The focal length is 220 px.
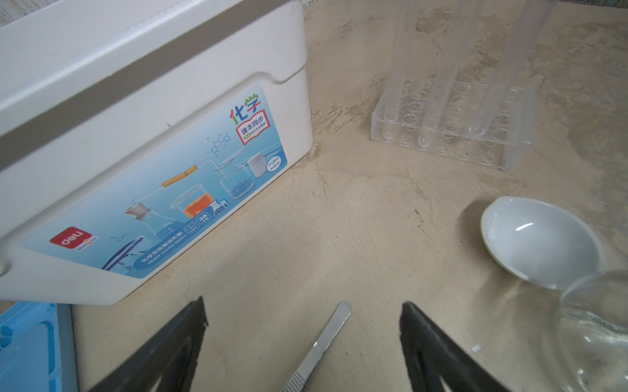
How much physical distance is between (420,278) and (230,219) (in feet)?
0.63

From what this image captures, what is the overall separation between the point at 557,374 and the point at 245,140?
258mm

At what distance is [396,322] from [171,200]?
0.20 m

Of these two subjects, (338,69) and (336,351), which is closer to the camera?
(336,351)

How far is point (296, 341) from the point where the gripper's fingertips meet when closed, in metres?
0.10

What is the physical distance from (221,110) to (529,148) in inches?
11.39

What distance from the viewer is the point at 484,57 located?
299 mm

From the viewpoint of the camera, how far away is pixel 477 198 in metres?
0.20

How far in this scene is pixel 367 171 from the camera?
0.24m

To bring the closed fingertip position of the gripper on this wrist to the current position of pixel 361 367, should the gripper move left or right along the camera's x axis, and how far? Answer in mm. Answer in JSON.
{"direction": "right", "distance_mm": 44}

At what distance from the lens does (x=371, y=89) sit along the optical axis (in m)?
0.32

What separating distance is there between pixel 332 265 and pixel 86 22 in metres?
0.35

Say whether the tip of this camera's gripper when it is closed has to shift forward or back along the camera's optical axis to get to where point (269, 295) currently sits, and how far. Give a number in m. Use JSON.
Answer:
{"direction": "forward", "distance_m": 0.101}

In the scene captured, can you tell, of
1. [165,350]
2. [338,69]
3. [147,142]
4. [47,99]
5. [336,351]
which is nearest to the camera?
[165,350]

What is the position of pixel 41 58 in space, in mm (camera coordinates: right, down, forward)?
(-274, -129, 230)

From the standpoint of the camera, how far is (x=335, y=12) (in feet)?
1.56

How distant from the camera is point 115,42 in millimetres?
100

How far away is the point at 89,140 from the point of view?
12.0cm

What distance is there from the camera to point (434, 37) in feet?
1.14

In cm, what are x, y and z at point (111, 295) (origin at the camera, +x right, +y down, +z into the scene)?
(-17.5, 9.2, 20.2)

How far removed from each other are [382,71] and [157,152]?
320 mm

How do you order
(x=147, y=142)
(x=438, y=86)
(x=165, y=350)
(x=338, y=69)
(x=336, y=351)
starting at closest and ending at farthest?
1. (x=165, y=350)
2. (x=147, y=142)
3. (x=336, y=351)
4. (x=438, y=86)
5. (x=338, y=69)

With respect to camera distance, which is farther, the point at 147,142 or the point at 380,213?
the point at 380,213

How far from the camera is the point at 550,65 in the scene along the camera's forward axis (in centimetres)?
26.6

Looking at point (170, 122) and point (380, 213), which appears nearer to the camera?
point (170, 122)

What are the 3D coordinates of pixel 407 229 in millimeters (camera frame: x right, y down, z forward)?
(96, 34, 200)

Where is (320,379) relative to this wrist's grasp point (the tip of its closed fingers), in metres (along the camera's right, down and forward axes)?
(0.015, 0.077, 0.063)
